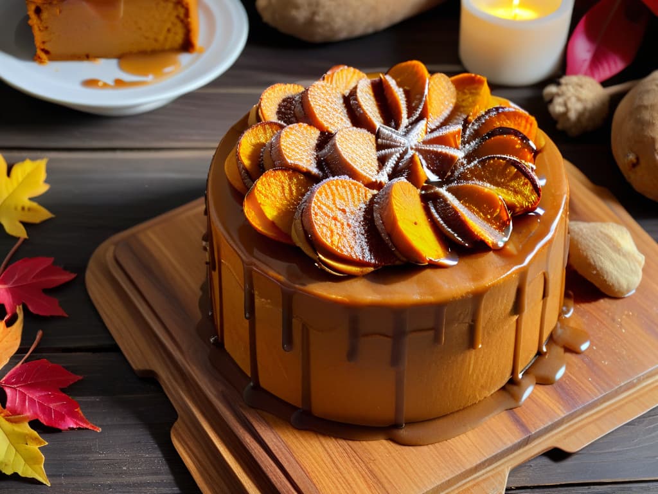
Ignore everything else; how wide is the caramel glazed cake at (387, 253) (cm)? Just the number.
20.7
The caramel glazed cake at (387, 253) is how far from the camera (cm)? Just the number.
70.0
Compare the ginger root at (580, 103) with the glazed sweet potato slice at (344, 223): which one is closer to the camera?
glazed sweet potato slice
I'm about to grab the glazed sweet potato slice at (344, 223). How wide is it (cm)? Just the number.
5.2
